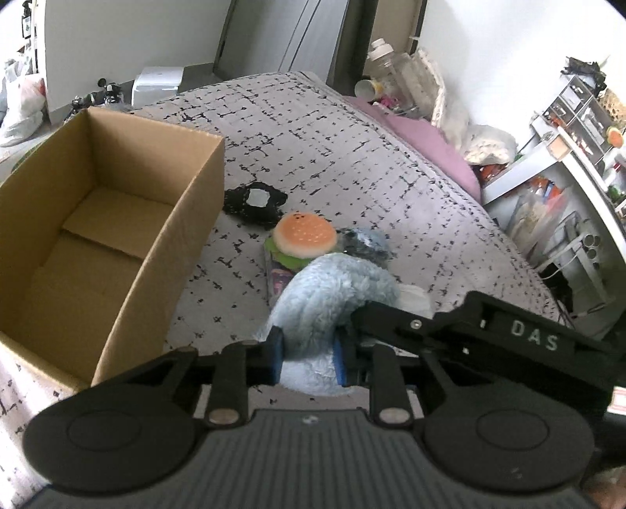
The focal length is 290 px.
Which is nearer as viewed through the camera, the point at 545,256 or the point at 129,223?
the point at 129,223

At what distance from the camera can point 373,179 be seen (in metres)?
0.392

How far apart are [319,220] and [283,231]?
0.036m

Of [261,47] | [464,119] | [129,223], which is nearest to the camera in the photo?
[129,223]

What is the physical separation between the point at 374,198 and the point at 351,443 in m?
0.357

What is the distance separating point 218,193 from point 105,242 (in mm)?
116

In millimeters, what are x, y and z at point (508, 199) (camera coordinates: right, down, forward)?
(670, -209, 797)

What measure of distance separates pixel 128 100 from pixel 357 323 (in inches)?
50.40

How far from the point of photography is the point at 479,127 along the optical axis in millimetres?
663

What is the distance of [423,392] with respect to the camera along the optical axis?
83mm

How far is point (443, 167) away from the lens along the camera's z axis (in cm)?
53.1

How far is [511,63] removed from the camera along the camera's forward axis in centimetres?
56.8

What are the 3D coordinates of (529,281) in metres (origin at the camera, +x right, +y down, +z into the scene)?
(0.403, 0.037, 0.420)

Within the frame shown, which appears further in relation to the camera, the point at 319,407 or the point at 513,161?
the point at 513,161

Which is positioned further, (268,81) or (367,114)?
(367,114)

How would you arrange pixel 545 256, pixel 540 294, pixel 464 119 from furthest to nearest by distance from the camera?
pixel 545 256, pixel 464 119, pixel 540 294

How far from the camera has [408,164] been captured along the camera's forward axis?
44.7 cm

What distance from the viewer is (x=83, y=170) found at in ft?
0.698

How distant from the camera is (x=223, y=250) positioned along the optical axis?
0.262 m

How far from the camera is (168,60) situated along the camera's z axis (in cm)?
102.3

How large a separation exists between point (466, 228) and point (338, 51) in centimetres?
48.4

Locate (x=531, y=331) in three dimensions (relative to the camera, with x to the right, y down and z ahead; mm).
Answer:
(81, 25, 81)

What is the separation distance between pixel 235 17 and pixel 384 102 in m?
1.049
